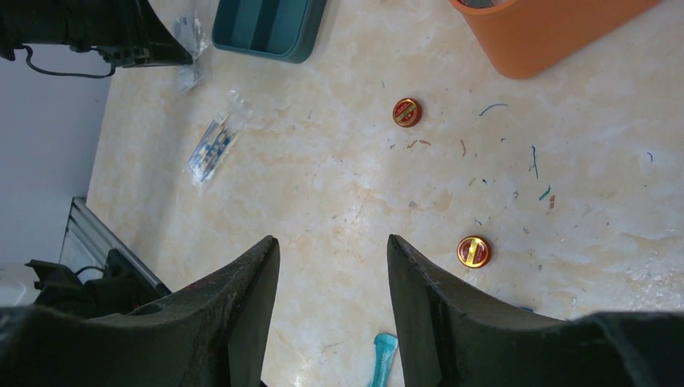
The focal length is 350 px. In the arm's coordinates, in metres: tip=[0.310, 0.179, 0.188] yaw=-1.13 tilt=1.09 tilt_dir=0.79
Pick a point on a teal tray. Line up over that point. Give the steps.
Teal tray: at (267, 28)
Going straight down, the gripper lands at: (448, 239)
Offset right in the image ≈ -0.203 m
Offset up in the image ≈ 0.251 m
Image right, in the arm's axes = (cos(yaw), sin(yaw)) = (cos(-1.13), sin(-1.13)) = (0.427, -0.904)
Image up, in the arm's axes = (-sin(yaw), cos(yaw)) = (0.904, 0.427)
Move = offset right * image right + offset up * image up = -0.203 * (0.427, -0.904) + 0.251 * (0.904, 0.427) = (0.140, 0.291) m
Target = tip + move = (0.310, 0.179) + (0.140, 0.291) = (0.450, 0.470) m
Length of the move = sqrt(0.140^2 + 0.291^2) = 0.323 m
Lined up to begin with (within 0.02 m)? 0.323 >= 0.02, so no
